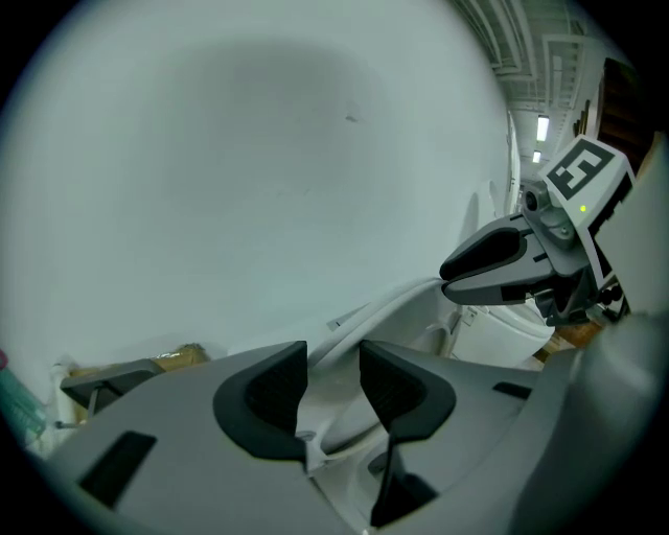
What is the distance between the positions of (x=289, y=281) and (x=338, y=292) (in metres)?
0.13

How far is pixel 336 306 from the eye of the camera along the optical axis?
409 millimetres

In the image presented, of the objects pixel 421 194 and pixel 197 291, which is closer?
pixel 197 291

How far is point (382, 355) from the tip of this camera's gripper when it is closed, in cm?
4.2

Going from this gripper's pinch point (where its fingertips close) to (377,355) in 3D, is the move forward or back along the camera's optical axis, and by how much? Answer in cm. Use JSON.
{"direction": "back", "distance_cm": 3.5}

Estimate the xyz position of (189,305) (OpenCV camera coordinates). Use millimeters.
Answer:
(-265, 73, 227)

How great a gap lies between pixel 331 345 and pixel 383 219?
1.161 ft

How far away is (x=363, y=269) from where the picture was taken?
0.41 meters

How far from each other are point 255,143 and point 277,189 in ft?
0.27

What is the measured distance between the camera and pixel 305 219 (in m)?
0.29

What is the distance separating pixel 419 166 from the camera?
0.39 m

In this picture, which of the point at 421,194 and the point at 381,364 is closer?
the point at 381,364

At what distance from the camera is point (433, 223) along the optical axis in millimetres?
521

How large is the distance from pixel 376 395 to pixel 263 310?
11.44 inches

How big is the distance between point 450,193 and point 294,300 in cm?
70.1

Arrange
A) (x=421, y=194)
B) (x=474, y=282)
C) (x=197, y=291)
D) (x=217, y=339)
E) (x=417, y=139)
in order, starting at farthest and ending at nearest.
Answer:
(x=421, y=194), (x=417, y=139), (x=217, y=339), (x=197, y=291), (x=474, y=282)

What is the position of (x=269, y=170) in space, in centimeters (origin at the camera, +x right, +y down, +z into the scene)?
(-10.5, -15.5, 22.4)

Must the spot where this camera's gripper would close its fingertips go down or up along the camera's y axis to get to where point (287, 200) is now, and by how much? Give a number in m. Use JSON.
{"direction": "up", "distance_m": 0.168}

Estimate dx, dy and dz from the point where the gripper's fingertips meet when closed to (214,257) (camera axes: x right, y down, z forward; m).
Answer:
(-0.207, -0.068, 0.119)

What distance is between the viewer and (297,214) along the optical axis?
0.28 m

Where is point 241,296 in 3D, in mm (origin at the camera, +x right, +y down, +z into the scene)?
(-175, 58, 275)

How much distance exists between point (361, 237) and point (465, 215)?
75.2cm

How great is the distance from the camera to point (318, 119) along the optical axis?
223 mm

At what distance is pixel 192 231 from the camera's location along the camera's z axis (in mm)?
197

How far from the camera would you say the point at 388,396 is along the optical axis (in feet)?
0.21

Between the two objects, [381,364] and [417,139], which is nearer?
[381,364]

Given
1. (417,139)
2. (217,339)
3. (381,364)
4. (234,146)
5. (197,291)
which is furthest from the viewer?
(417,139)
